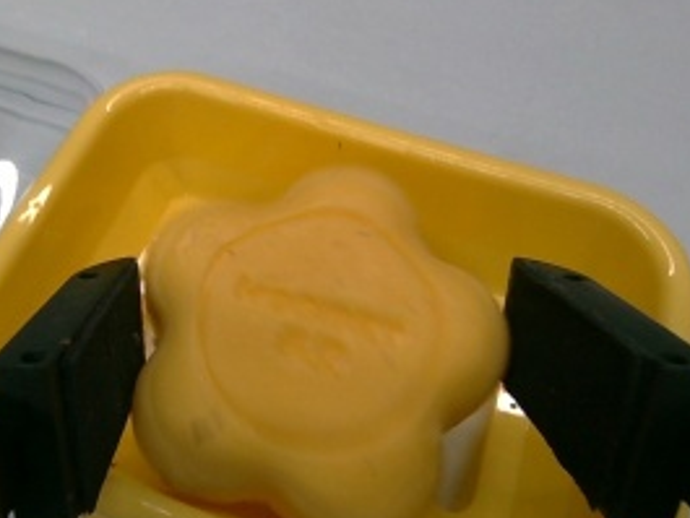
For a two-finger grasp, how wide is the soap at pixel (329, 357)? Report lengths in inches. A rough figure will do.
2 inches
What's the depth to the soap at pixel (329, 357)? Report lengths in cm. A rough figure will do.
9 centimetres
